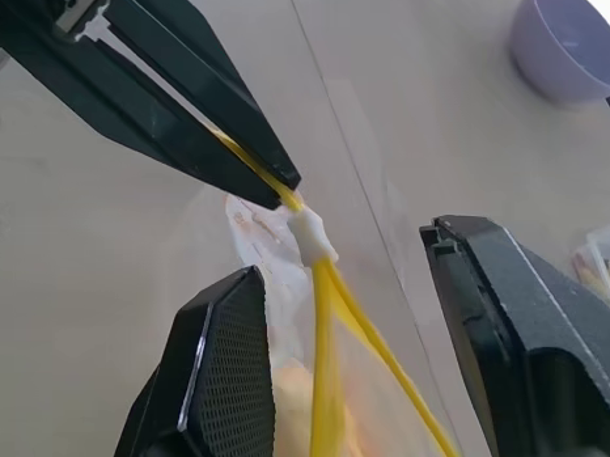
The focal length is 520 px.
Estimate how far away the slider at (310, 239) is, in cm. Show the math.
Real size: about 1.2 cm
Endpoints: (298, 211), (320, 259)
Size in the image = sqrt((320 - 298)^2 + (259 - 211)^2) = 53 px
Depth = focal length * real size / size in the image = 520 * 1.2 / 53 = 11.8 cm
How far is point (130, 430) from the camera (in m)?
0.066
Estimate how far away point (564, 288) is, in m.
0.065
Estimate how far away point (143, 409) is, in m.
0.067
